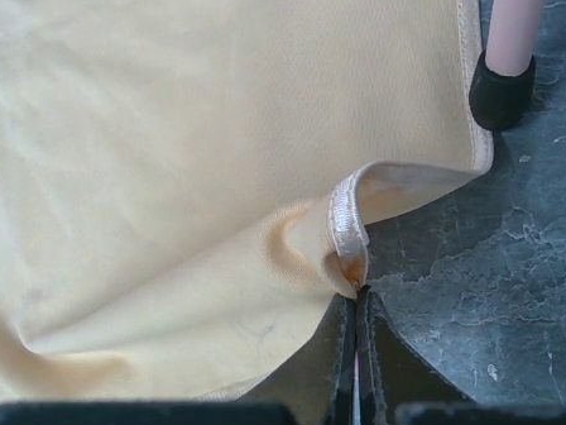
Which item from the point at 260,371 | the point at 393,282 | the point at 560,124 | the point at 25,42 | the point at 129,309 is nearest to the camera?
the point at 560,124

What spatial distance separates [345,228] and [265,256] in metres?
0.07

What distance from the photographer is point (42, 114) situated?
1.011ft

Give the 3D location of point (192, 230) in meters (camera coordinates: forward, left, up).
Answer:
(0.252, 0.039, -0.009)

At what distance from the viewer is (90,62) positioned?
0.29 meters

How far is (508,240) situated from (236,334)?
12.1 cm

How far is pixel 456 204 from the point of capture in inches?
7.42

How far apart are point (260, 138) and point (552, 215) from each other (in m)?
0.12

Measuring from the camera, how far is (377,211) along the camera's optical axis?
7.15 inches

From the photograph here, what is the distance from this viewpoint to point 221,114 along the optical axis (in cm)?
24.6

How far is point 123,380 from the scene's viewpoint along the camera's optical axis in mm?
273

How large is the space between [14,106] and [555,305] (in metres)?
0.29

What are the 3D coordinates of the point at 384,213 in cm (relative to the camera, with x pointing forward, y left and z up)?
(18.3, -3.5, 0.0)

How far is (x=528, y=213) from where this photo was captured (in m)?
0.17

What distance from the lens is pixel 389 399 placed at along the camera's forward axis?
76mm

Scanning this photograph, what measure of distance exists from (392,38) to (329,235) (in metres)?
0.09

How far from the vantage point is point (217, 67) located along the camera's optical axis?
0.812 ft

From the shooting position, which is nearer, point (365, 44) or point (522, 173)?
point (522, 173)

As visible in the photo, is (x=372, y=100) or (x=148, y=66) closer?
(x=372, y=100)

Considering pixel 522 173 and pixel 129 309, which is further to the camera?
pixel 129 309

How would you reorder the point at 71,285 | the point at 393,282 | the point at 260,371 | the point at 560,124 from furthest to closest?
the point at 71,285 > the point at 260,371 > the point at 393,282 > the point at 560,124

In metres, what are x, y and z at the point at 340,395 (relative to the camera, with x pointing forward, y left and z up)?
(0.080, -0.009, -0.027)

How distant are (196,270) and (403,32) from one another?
130 millimetres
